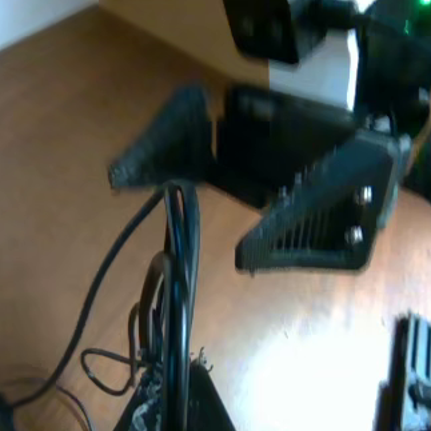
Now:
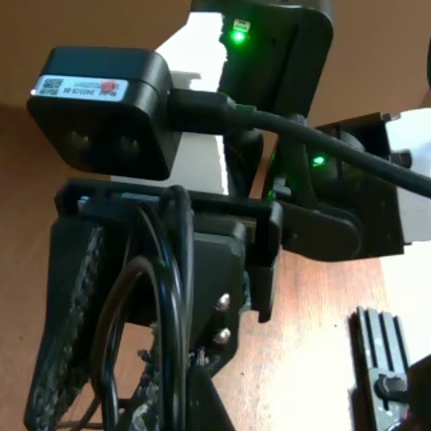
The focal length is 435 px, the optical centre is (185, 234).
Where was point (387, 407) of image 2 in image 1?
[416, 410]
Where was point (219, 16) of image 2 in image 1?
out of view
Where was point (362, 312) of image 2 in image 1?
[413, 319]
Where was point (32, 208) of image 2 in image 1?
[127, 122]
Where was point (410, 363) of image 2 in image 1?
out of view
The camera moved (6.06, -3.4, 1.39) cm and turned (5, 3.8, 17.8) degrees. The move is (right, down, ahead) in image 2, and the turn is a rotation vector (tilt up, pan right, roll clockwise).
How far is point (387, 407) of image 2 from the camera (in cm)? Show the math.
In image 1: (416, 410)
Lens distortion: small
Corrected for the turn = (416, 410) rotated by (-5, -3.8, -17.8) degrees = (435, 372)
Parallax in x = 435 - 387 = 48 px
Pixels from centre = 435 - 185 = 250 px
Depth = (focal length × move right - pixels from centre × move ahead) / parallax = (435 × 6.06 - 250 × 1.39) / 48 = (2636.1 - 347.5) / 48 = 2288.6 / 48 = 47.7 cm
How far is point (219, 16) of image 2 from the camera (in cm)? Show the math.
In image 1: out of view, so can't triangulate
Depth by eye ≈ 18.7 cm
